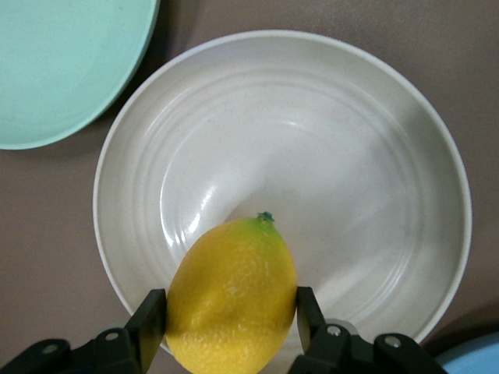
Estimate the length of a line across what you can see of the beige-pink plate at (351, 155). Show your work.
Physical size ≈ 18.4 cm
Edges: (99, 159), (470, 202)
Apparent size = √((470 − 99)² + (202 − 159)²) = 373 px
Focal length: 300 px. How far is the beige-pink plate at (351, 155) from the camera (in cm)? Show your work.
Distance from the camera = focal length × physical size / apparent size = 300 × 18.4 / 373 = 14.8 cm
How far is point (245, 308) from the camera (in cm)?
12.2
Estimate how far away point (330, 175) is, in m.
0.161
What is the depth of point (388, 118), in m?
0.144
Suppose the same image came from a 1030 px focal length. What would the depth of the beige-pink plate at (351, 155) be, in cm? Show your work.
Distance from the camera = focal length × physical size / apparent size = 1030 × 18.4 / 373 = 50.8 cm
